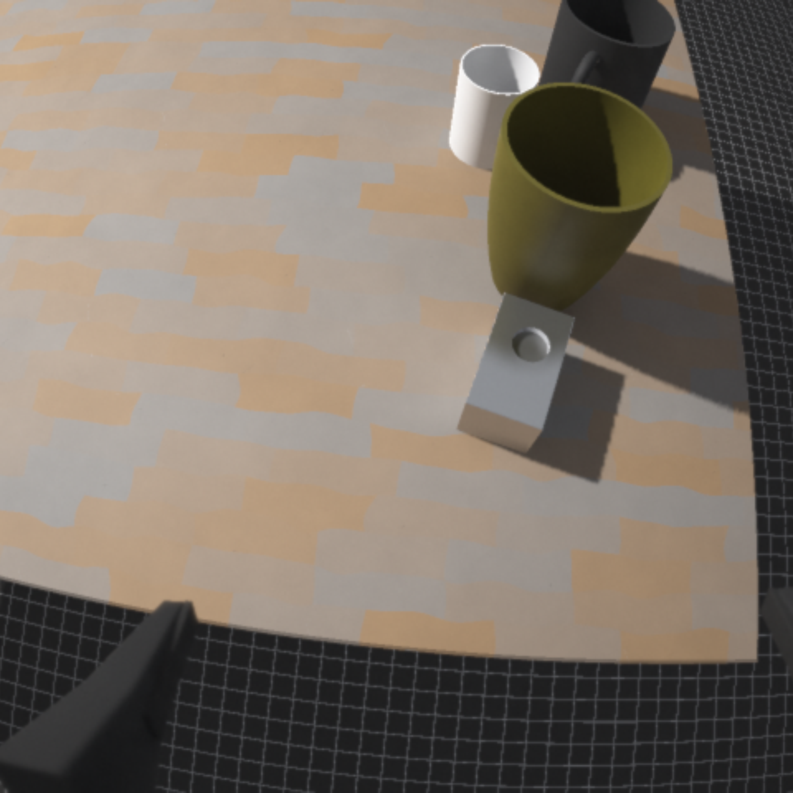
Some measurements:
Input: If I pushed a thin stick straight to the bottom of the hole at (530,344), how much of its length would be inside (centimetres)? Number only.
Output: 0.5
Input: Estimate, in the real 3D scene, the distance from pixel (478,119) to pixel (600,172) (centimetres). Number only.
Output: 10.0
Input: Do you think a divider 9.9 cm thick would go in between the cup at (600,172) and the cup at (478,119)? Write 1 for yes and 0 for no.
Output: 0
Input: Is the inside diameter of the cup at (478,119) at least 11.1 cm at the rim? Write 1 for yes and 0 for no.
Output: 0
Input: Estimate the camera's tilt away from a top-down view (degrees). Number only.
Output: 22
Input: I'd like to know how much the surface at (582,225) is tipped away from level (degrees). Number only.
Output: 89
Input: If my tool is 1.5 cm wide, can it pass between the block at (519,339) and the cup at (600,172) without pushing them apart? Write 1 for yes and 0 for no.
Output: 0
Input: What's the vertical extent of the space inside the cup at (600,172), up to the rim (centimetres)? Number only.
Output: 13.0
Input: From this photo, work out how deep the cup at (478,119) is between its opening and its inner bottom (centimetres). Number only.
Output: 7.5
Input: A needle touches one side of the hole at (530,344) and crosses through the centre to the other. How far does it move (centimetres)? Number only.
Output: 2.2
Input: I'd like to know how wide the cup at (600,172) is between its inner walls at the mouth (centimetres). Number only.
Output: 8.9
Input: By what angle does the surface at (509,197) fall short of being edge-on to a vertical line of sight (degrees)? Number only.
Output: 2
